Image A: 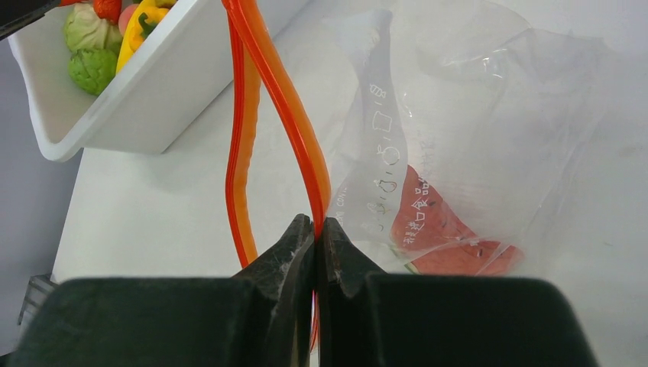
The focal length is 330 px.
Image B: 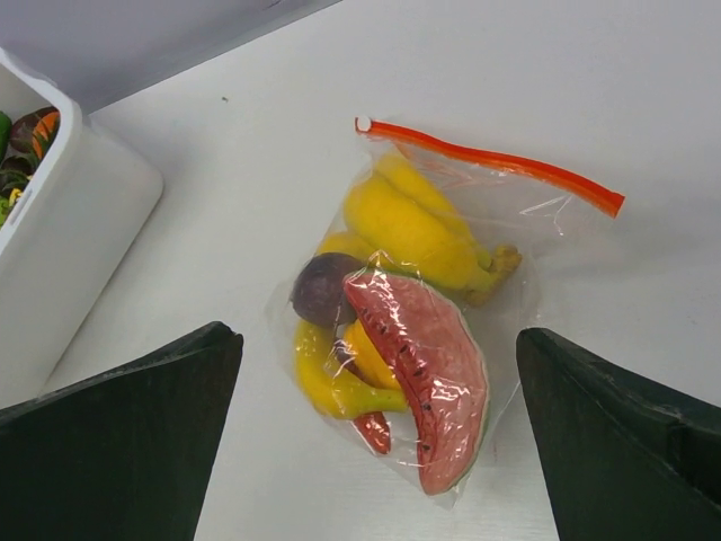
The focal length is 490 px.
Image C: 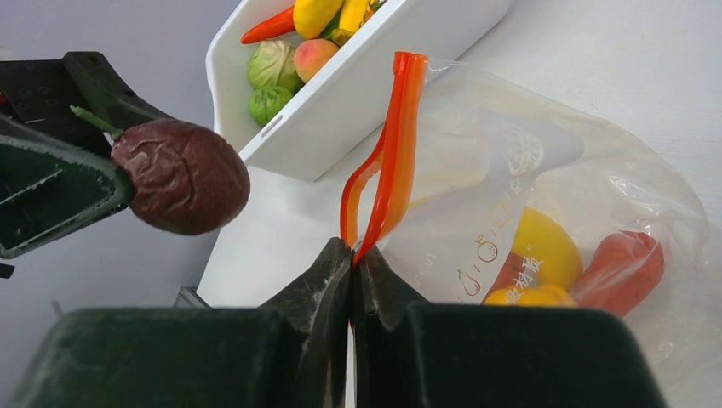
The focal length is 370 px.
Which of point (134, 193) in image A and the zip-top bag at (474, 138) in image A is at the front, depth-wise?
the zip-top bag at (474, 138) in image A
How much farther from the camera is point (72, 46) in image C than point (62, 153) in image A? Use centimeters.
17.2 centimetres
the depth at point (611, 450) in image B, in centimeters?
8.6 centimetres
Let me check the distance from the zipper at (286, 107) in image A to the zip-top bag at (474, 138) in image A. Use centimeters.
27.3 centimetres
